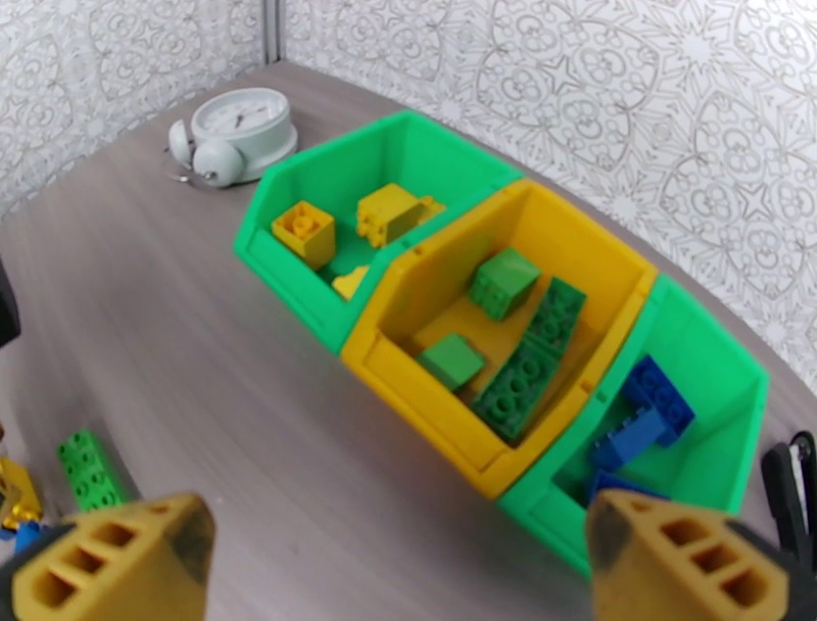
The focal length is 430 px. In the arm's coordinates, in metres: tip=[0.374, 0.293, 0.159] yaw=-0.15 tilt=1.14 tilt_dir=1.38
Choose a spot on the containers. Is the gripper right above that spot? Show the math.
Containers: at (430, 389)
Where the gripper would land: (388, 567)
Offset right in the picture ≈ 0.019 m
Offset up in the picture ≈ 0.090 m
Picture right, in the arm's axes = (cos(yaw), sin(yaw)) = (cos(-0.15), sin(-0.15)) = (0.989, -0.149)
Picture up, in the arm's axes = (-sin(yaw), cos(yaw)) = (0.149, 0.989)
Move = offset right × picture right + offset up × picture up = 0.019 × (0.989, -0.149) + 0.090 × (0.149, 0.989) = (0.032, 0.086) m
New position = tip + move = (0.374, 0.293) + (0.032, 0.086) = (0.406, 0.379) m
Length of the move = √(0.032² + 0.086²) = 0.092 m
Lined up (within 0.02 m)? 0.092 ≥ 0.02, so no
